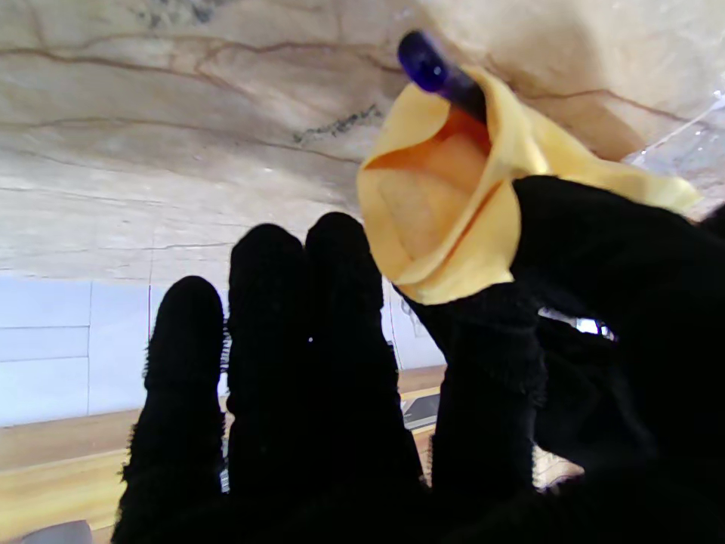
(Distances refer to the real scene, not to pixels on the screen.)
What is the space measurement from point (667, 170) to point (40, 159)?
0.24m

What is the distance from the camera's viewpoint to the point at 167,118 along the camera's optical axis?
11.8cm

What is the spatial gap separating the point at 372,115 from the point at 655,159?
0.12 m

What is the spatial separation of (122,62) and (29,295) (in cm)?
33.4

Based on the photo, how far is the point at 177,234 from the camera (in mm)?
230

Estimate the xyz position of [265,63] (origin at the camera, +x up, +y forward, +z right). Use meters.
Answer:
(0.050, 0.098, -0.023)

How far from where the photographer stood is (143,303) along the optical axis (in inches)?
15.58

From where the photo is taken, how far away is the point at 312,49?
0.10 metres

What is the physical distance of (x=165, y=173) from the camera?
6.04 inches

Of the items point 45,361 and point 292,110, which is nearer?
point 292,110

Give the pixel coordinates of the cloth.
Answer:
(461, 197)

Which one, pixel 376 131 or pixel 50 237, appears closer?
pixel 376 131

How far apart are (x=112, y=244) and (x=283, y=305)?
197mm

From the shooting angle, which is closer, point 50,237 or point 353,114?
point 353,114

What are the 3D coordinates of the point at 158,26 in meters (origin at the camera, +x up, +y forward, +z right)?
(0.051, 0.085, -0.043)

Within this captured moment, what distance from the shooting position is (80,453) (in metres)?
0.34

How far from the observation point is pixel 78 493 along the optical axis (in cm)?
33.0

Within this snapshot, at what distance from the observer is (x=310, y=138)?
0.440ft
